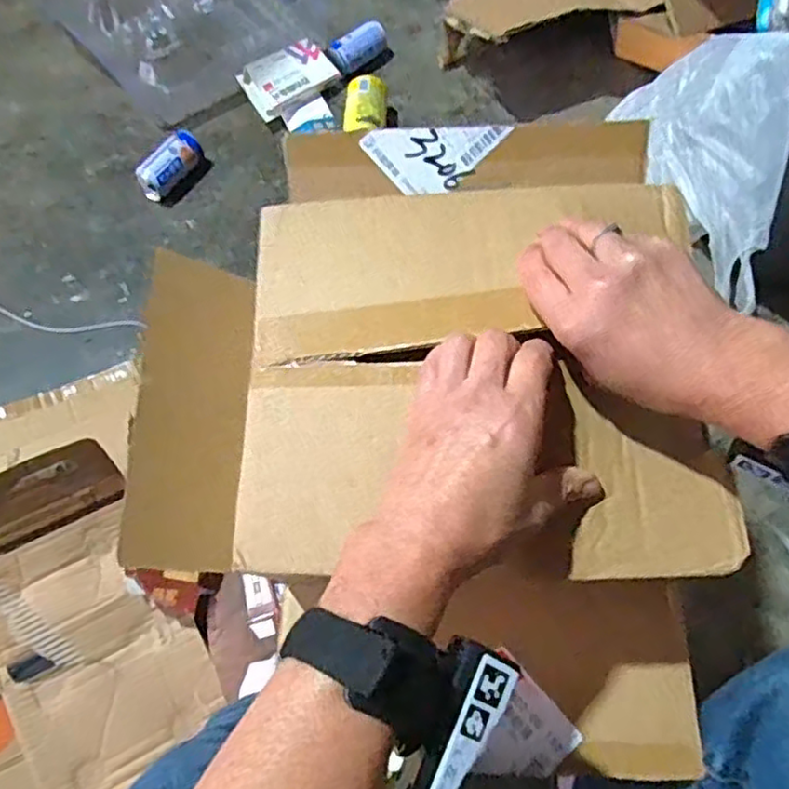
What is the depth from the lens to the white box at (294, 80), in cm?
107.3
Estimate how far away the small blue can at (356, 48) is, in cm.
112.4
